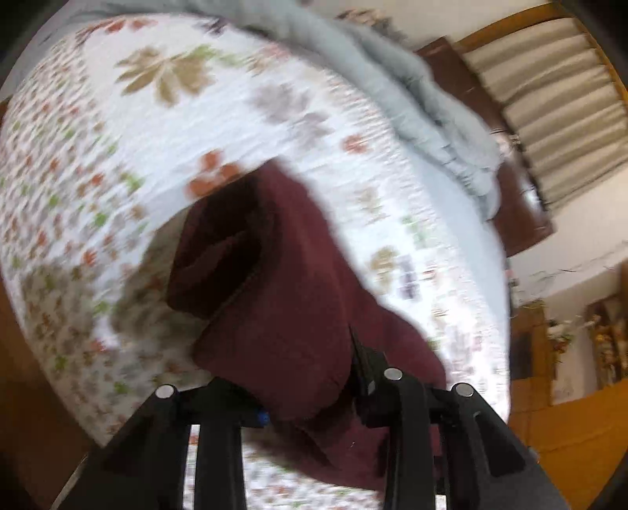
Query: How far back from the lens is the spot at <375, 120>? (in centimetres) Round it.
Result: 52 centimetres.
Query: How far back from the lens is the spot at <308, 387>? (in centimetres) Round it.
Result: 8 centimetres.
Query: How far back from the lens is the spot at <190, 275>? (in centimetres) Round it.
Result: 13 centimetres.
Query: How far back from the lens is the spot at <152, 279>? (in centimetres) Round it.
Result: 14 centimetres.
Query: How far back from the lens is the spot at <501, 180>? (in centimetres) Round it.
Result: 130 centimetres.
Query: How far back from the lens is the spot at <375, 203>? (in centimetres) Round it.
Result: 39 centimetres.
